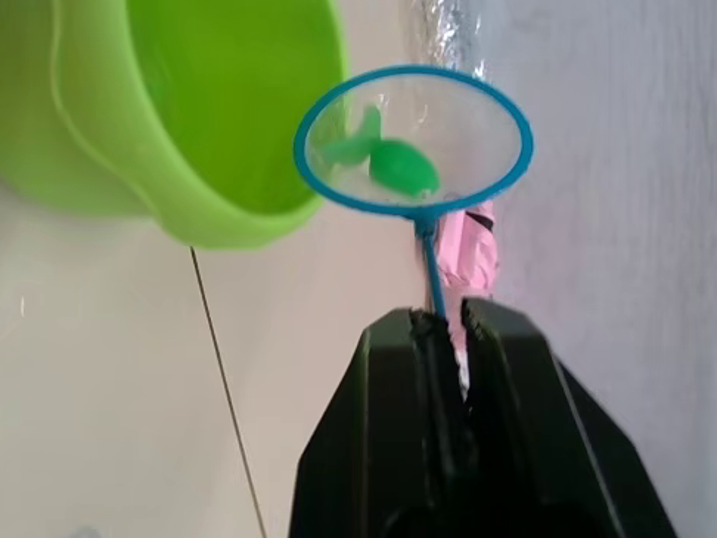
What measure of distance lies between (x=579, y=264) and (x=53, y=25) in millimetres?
658

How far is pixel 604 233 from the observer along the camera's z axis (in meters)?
0.673

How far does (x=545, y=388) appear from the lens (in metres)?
0.065

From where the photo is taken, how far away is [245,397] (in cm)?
32.1

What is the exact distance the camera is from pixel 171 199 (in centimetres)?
16.9

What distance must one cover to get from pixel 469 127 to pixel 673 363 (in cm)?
64.4

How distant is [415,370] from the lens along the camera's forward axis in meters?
0.070

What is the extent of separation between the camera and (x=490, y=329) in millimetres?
75

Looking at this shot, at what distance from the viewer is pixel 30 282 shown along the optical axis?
213 mm

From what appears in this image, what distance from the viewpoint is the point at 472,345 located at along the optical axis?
0.077 m

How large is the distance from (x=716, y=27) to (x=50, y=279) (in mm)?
628

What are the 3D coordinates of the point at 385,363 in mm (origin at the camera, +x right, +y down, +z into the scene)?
(3, 12, 71)

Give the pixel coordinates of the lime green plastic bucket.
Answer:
(163, 87)

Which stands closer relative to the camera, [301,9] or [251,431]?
[301,9]

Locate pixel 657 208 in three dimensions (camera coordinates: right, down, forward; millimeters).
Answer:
(342, -69, 639)

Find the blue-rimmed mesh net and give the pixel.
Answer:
(413, 142)

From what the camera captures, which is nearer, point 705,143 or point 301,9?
point 301,9

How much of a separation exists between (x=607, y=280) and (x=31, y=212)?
64.0cm

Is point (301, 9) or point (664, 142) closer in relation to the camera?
point (301, 9)
